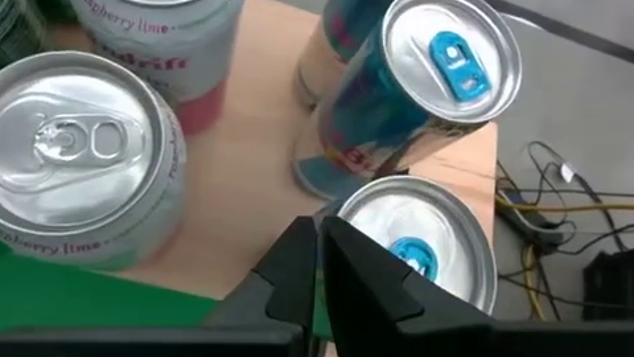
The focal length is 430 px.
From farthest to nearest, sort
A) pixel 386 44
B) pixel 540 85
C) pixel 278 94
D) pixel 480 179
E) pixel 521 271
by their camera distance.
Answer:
1. pixel 540 85
2. pixel 521 271
3. pixel 480 179
4. pixel 278 94
5. pixel 386 44

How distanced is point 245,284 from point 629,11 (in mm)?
2427

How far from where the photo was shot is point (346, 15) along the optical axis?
19.4 cm

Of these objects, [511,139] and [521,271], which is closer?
[521,271]

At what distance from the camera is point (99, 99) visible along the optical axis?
0.120 m

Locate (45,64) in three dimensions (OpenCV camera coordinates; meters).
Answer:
(-0.078, -0.033, 0.117)

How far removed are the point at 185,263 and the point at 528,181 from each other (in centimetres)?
154.6

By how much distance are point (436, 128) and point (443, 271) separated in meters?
0.046

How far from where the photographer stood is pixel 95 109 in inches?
4.66

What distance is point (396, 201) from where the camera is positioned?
12.8 centimetres

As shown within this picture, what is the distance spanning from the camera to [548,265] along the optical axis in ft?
4.901

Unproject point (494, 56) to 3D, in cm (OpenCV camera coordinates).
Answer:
(6.1, -4.2, 15.0)

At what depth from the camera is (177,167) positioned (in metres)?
0.131

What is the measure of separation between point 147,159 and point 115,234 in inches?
0.91

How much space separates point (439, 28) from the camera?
0.146 metres

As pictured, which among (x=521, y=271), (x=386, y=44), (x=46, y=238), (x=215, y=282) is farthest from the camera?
(x=521, y=271)

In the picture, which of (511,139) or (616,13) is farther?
(616,13)

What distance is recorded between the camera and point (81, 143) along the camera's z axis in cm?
11.4

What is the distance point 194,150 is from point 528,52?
1.783m

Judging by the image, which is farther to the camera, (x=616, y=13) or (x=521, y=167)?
(x=616, y=13)

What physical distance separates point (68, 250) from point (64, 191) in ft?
0.058

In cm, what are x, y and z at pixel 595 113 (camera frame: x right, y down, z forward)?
(107.5, -25.5, 172.3)

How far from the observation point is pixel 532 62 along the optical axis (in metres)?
1.703
